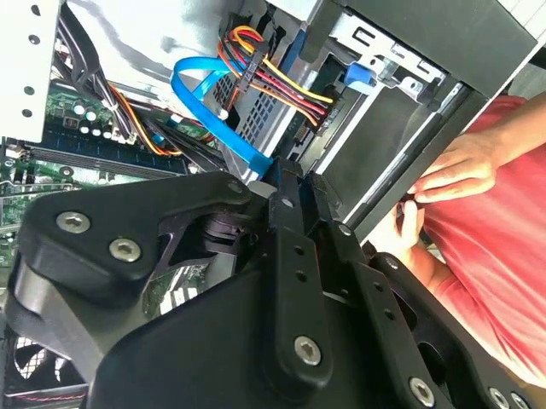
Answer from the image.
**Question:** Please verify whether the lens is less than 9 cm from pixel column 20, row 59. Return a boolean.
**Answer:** false

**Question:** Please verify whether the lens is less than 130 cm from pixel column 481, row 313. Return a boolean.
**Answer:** true

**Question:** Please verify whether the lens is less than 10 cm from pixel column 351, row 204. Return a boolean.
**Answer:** false

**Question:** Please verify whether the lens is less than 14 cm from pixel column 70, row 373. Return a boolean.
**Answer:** false

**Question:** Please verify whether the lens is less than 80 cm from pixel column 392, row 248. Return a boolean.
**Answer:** true

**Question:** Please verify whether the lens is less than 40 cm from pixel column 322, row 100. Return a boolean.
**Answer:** true

